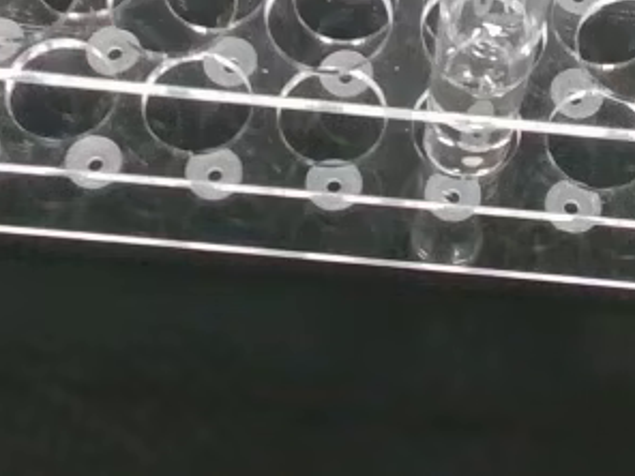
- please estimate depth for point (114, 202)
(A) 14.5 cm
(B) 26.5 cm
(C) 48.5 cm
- B
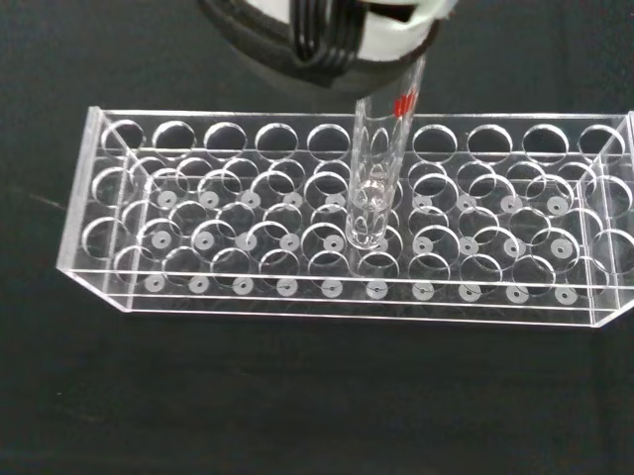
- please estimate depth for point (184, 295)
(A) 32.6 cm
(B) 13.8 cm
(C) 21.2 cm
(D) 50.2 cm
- A
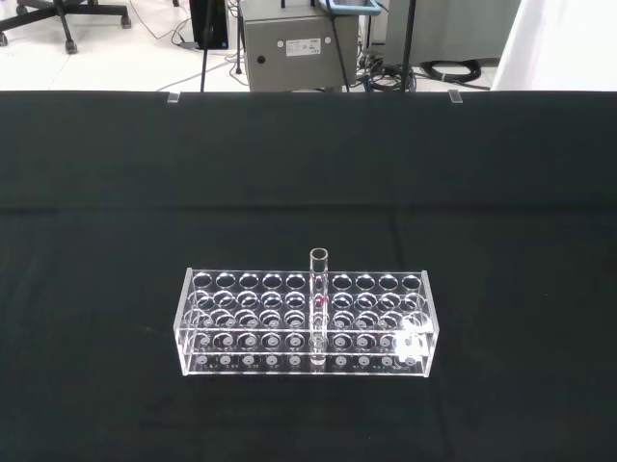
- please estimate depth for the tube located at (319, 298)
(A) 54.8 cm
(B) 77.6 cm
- A
